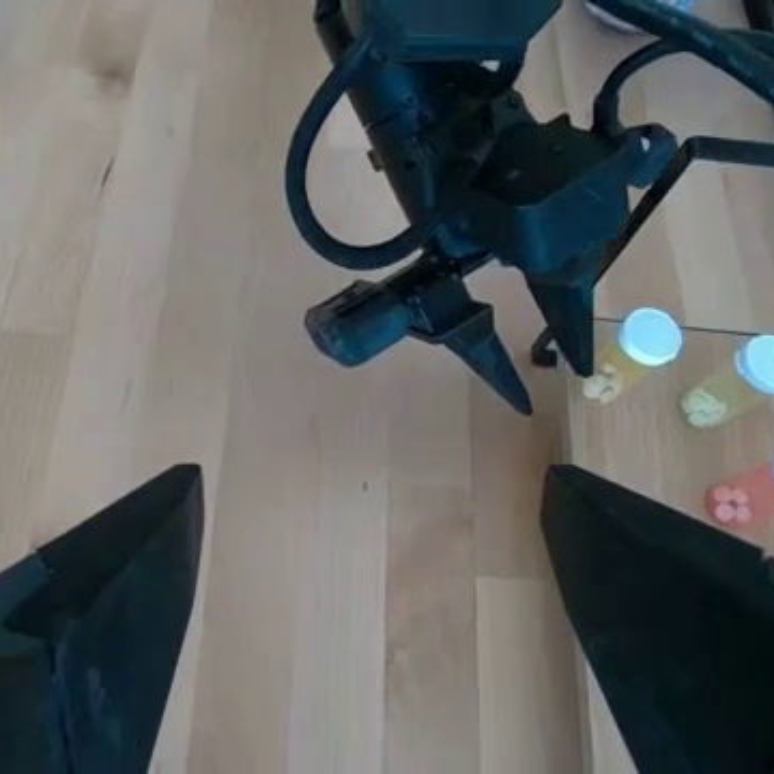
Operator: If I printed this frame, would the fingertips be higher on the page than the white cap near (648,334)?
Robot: no
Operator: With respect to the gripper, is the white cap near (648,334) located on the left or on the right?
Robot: right
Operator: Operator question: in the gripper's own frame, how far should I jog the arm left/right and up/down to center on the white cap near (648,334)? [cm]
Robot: right by 14.6, down by 3.3
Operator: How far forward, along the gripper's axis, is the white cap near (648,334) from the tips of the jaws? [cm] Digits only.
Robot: 20.7
